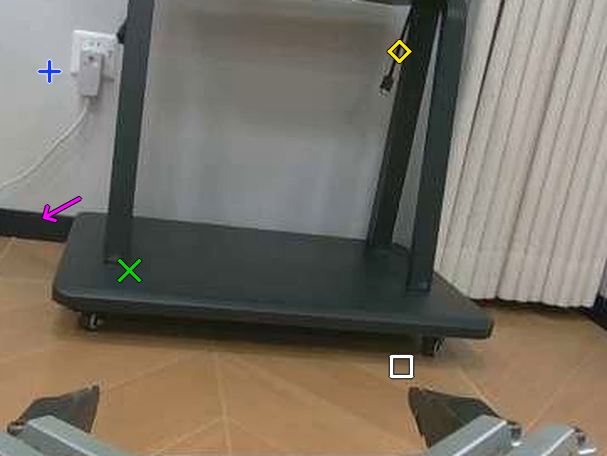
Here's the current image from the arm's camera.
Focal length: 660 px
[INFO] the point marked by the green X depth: 3.4 ft
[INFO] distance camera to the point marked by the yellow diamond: 4.5 ft
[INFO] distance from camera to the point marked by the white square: 3.5 ft
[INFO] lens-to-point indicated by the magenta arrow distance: 4.4 ft
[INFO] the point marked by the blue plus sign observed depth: 4.1 ft
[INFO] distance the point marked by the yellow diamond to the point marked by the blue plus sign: 2.3 ft
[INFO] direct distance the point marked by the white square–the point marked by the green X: 1.5 ft
